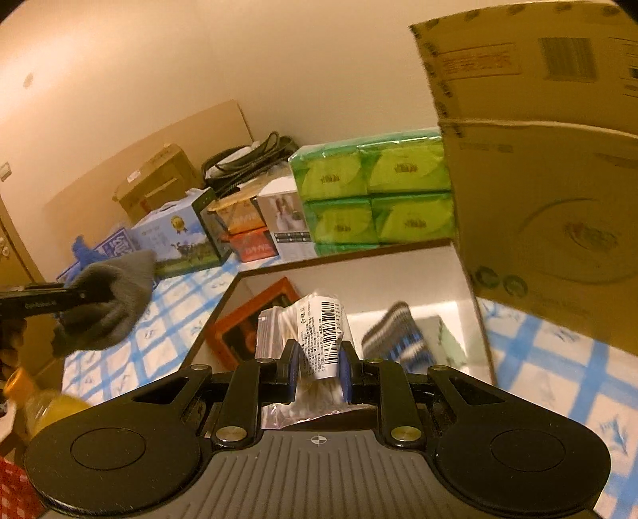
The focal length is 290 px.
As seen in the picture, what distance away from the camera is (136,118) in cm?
126.3

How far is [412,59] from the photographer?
0.731 metres

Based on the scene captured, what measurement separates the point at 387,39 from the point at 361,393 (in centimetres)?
106.4

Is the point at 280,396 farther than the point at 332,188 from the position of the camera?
No

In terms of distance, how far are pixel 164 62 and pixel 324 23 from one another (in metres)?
1.045

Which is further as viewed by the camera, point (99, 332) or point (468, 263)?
point (468, 263)

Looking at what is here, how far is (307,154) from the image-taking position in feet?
1.533

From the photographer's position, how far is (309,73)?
1.070 m

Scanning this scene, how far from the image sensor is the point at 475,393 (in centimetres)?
7.3

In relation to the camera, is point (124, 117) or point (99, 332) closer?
point (99, 332)

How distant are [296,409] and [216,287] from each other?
633mm

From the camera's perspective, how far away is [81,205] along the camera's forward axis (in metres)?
1.184

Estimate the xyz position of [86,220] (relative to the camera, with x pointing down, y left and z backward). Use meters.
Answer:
(-0.298, 1.242, -1.222)

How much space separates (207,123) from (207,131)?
1.91 inches

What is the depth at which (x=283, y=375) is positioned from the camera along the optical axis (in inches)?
3.69

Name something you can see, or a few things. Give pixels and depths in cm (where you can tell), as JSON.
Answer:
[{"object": "clear plastic packet", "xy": [315, 335]}, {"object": "tablecloth", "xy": [160, 331], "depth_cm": 63.3}, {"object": "striped sock", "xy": [393, 339], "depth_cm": 32.4}, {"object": "open box", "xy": [411, 279], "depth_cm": 42.2}, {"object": "fuzzy sock", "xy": [116, 304], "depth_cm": 24.8}, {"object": "orange-juice bottle", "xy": [44, 407]}]

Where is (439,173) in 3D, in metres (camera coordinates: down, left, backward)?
(-0.141, -0.167, -0.372)

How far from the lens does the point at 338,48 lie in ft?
2.925
